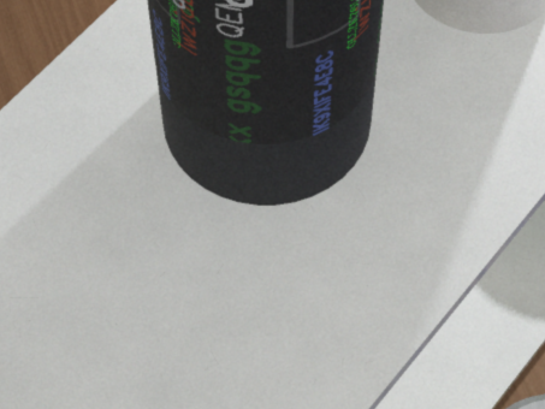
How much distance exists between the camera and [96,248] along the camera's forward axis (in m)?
0.50

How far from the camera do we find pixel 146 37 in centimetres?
54.7

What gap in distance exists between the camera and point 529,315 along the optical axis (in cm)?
74.9

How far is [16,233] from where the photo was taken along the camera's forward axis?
1.656 ft

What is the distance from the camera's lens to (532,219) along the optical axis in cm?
77.8

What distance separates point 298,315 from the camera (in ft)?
1.60
